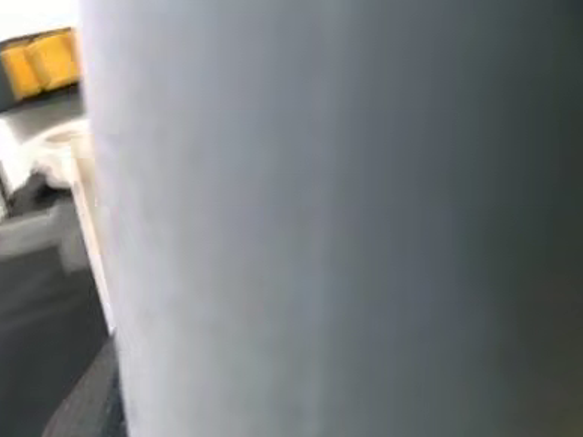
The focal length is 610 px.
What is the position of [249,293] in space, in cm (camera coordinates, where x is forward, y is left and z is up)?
(6.5, 0.5, -0.8)

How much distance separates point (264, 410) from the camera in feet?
0.232

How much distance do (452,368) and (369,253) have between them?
0.016 meters

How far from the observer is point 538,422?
0.234 feet

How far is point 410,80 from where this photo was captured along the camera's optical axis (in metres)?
0.054

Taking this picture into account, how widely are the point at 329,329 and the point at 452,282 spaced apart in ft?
0.045

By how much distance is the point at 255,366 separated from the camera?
0.225 ft

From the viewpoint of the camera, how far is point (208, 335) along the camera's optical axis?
2.71 inches

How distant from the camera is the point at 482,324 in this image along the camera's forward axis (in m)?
0.065

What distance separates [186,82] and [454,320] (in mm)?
36

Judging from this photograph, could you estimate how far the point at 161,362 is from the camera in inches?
2.88

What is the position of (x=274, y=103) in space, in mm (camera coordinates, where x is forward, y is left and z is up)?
(57, 2, 11)

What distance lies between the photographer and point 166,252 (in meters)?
0.067

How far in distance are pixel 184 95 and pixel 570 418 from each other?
56mm

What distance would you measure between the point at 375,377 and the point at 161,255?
0.088ft

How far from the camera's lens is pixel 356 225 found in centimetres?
6.1

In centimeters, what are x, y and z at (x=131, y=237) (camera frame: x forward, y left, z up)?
(6.9, 1.8, -0.2)
